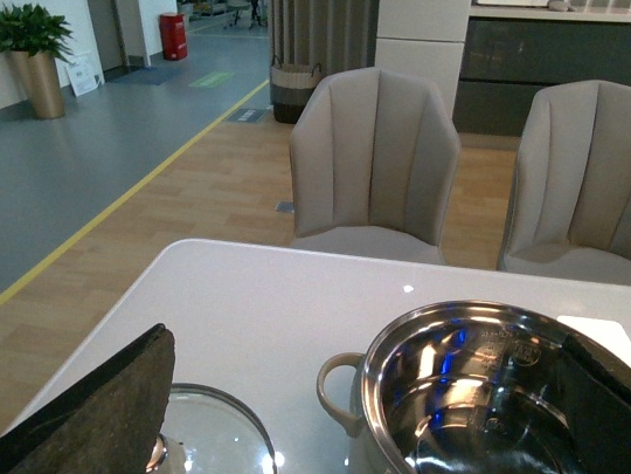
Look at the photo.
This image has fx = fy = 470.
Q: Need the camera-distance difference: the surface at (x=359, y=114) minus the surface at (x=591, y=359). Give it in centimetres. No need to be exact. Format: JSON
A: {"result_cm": 130}
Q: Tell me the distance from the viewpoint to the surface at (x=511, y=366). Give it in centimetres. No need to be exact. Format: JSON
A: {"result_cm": 44}
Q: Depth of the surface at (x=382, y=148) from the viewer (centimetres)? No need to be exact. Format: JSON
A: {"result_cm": 141}
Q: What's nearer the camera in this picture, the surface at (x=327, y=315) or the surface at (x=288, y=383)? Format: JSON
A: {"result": "surface at (x=288, y=383)"}
